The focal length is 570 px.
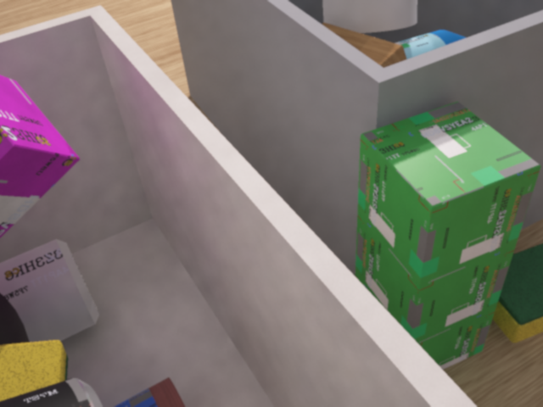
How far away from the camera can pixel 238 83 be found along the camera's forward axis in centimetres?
55.8

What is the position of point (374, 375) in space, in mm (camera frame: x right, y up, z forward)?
(40, -67, 222)

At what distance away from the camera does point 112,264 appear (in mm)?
539

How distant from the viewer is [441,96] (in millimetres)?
368

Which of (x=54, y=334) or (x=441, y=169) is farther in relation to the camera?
(x=54, y=334)

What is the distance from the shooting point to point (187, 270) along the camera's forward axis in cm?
51.9

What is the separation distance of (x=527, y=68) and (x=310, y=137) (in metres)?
0.162

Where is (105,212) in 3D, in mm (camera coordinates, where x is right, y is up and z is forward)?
(-158, -9, 546)

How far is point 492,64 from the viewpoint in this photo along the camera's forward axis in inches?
14.67

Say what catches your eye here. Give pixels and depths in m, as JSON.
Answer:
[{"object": "box", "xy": [440, 225], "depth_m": 0.314}]

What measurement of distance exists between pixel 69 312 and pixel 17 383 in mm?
129

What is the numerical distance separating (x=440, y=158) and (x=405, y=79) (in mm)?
54

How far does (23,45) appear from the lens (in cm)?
42.0

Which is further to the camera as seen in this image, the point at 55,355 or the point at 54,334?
the point at 54,334

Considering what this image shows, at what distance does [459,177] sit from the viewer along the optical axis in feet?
1.033

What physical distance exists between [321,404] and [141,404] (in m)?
0.125

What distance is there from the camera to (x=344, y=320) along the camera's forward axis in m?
0.225
